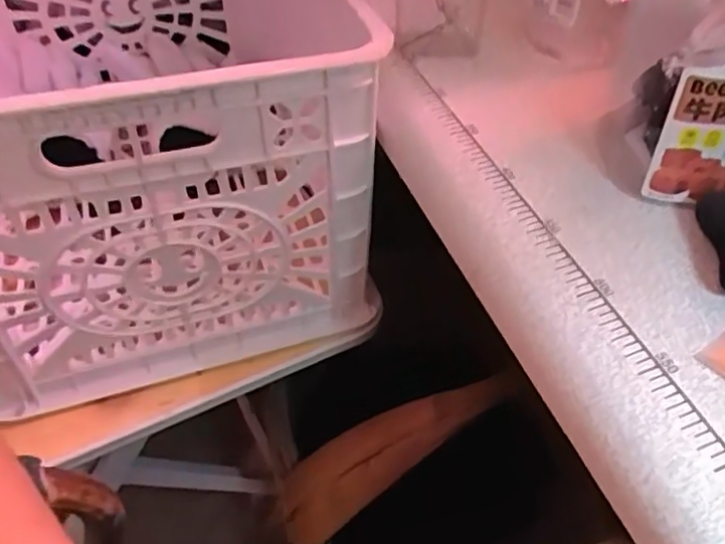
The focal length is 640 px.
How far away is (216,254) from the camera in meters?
0.482

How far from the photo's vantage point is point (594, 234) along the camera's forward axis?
0.349m

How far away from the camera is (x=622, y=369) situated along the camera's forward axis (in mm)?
288

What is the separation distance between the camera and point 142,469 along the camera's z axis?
0.797 metres

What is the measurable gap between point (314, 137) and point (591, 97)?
0.195m

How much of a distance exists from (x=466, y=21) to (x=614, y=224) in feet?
0.699

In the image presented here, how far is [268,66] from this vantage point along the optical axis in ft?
1.254

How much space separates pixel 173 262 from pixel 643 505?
34.6 cm

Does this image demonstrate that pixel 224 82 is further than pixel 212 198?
No

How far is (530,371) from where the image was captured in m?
0.317

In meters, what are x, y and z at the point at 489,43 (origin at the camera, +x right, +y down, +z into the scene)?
(0.100, -0.180, 0.491)

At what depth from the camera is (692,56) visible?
1.046 ft

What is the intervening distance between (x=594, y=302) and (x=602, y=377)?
4.3 cm

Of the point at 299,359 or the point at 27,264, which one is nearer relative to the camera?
the point at 27,264

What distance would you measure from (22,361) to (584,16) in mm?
480

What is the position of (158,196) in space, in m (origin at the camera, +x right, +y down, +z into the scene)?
(-0.134, -0.050, 0.431)

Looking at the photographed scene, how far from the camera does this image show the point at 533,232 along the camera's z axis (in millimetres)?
351

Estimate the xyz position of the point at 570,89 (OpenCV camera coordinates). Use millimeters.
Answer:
(147, -129, 437)

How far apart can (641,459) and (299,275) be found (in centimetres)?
33.2

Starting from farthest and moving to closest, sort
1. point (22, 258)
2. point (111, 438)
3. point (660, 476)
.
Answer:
point (111, 438)
point (22, 258)
point (660, 476)

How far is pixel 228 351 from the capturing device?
0.556m

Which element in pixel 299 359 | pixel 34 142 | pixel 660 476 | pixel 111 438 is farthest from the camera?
pixel 299 359

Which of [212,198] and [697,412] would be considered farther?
[212,198]
